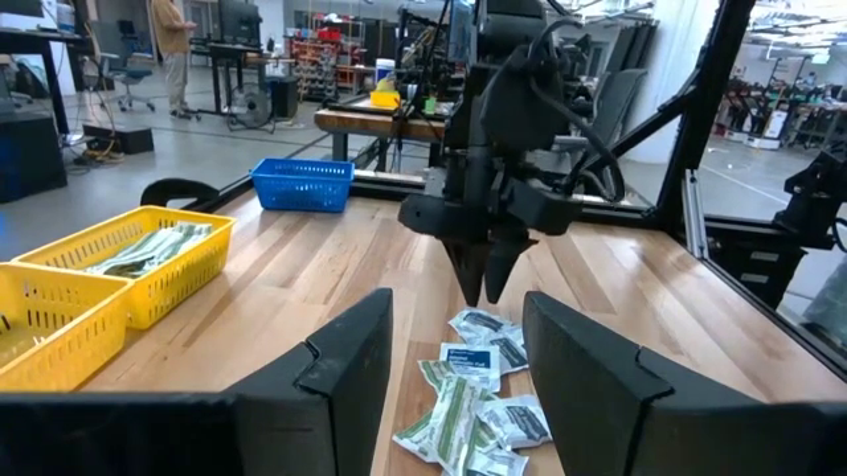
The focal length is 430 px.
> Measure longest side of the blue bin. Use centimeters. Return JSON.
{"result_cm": 14}
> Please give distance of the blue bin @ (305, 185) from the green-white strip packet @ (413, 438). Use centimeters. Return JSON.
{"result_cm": 46}
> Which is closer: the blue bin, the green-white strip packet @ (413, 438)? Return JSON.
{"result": "green-white strip packet"}
